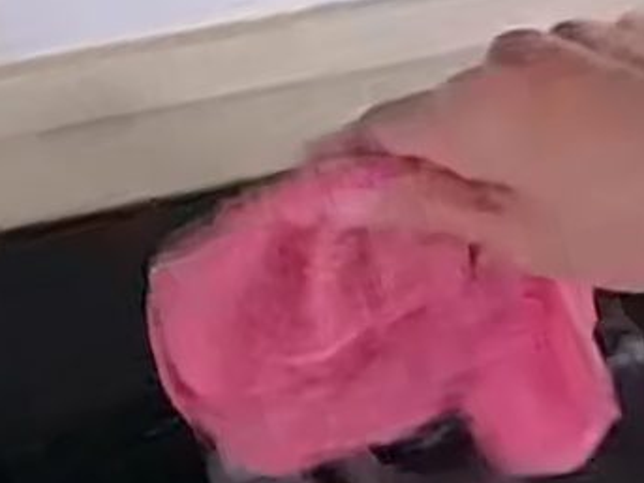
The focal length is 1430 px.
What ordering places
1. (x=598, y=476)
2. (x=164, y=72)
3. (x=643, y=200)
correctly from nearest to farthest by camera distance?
1. (x=643, y=200)
2. (x=598, y=476)
3. (x=164, y=72)

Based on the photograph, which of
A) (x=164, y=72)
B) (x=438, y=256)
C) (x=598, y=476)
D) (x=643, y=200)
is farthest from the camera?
(x=164, y=72)

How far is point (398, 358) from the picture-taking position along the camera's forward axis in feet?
1.43

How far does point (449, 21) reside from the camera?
91.5 cm

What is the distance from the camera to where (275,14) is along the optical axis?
2.998 ft

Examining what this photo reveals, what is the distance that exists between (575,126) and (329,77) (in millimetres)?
591

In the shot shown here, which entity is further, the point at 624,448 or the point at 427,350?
the point at 624,448

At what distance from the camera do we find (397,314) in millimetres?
425

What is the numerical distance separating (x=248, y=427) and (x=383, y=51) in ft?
1.70

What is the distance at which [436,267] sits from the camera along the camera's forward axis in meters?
0.41

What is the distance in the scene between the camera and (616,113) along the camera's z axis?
0.34 m

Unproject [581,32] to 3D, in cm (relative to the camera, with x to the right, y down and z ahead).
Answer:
(6.9, -5.5, 38.5)

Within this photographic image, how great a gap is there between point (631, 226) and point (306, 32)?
59.5 cm

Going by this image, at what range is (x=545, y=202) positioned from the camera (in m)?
0.35

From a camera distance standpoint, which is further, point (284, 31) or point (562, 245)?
point (284, 31)

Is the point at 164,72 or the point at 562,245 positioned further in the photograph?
the point at 164,72

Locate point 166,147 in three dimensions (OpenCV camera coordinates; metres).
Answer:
(-0.100, -0.060, 0.912)

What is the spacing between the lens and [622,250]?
0.35 m

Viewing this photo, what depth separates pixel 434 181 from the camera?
386mm

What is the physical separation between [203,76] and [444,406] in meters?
0.51

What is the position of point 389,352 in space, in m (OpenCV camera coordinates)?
(0.021, 0.034, 0.438)

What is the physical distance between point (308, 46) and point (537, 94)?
577 mm

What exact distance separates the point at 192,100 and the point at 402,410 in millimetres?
504
